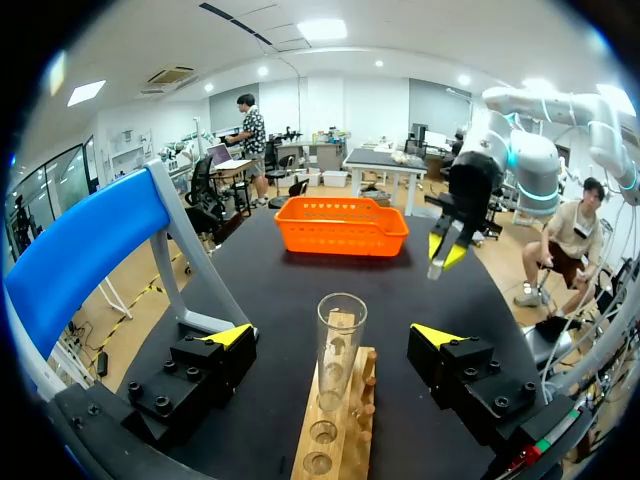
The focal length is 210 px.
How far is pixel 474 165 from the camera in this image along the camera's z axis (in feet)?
0.687

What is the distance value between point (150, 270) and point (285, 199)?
1.644 metres

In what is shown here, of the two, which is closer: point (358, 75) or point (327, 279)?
point (327, 279)

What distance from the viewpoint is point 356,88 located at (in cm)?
383.1

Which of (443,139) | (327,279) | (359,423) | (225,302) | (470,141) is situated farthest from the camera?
(443,139)

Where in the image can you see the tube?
(339, 345)

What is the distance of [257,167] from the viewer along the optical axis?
2.448m

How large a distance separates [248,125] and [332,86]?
9.425 ft

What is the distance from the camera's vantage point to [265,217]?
66.8 cm

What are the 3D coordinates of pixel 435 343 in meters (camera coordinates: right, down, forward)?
(0.044, 0.039, 0.074)

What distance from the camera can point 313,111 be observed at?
406.0 centimetres

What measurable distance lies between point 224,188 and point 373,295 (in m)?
3.079

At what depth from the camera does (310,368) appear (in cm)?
25.5

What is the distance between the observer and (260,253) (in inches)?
19.29

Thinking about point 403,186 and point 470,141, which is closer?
point 470,141

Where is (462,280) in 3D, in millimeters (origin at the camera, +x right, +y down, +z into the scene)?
(291, 67, 399)

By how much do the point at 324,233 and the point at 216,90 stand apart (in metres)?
5.995

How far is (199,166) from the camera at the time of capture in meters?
1.151
